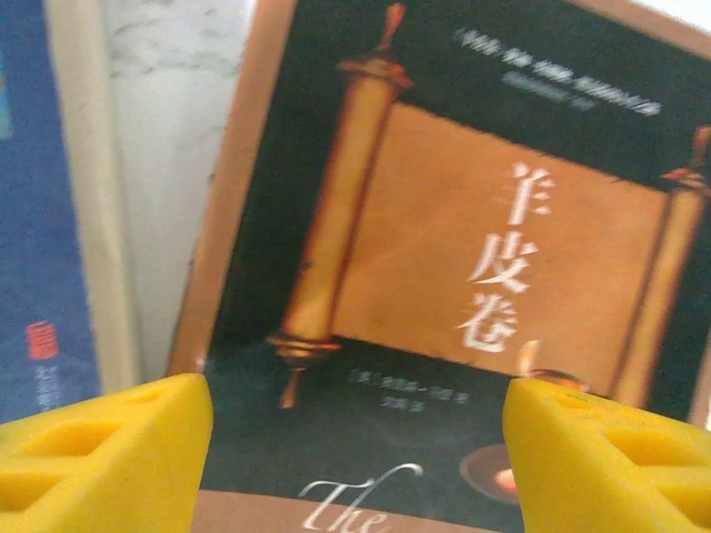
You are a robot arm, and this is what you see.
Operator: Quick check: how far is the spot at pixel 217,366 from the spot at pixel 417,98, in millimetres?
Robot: 80 mm
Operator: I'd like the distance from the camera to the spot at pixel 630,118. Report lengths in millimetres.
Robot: 114 mm
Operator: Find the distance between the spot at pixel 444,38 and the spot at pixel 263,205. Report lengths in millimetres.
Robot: 59 mm
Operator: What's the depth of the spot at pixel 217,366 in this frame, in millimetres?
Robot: 103 mm
